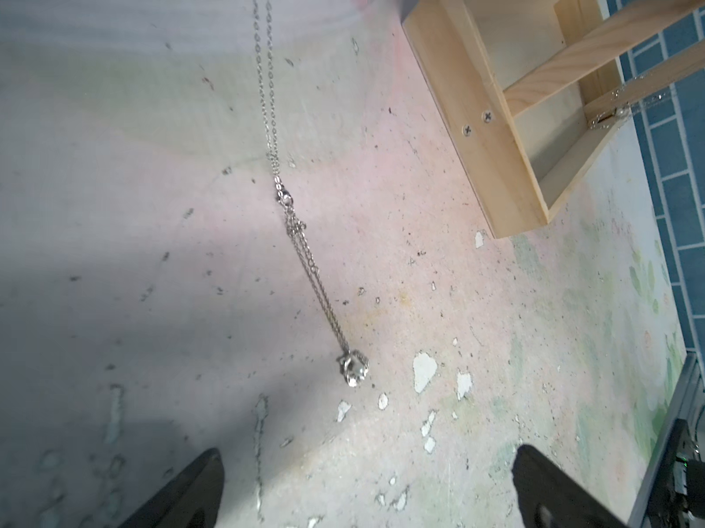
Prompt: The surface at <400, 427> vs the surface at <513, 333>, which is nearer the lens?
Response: surface at <400, 427>

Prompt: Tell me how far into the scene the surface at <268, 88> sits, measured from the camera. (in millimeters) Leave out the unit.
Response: 142

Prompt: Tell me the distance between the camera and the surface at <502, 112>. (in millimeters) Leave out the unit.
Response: 181

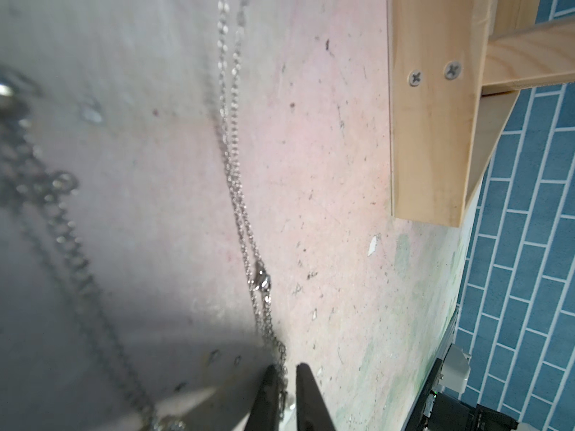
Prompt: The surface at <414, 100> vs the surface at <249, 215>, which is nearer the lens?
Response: surface at <249, 215>

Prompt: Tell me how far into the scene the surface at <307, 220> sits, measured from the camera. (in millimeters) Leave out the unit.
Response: 97

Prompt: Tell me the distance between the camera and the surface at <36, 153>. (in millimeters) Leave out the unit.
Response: 41

